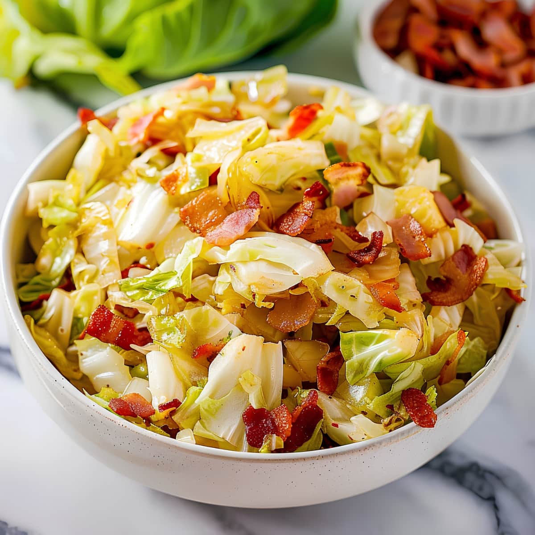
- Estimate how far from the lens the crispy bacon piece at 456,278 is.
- approximately 444 millimeters
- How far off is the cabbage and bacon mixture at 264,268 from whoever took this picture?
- approximately 410 millimeters
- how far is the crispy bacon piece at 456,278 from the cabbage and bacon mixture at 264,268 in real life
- approximately 87 millimeters
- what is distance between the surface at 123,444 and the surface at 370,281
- approximately 115 millimeters
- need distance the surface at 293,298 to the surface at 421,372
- approximately 58 millimeters
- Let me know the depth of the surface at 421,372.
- approximately 415 millimeters
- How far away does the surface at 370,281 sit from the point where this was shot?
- approximately 421 millimeters
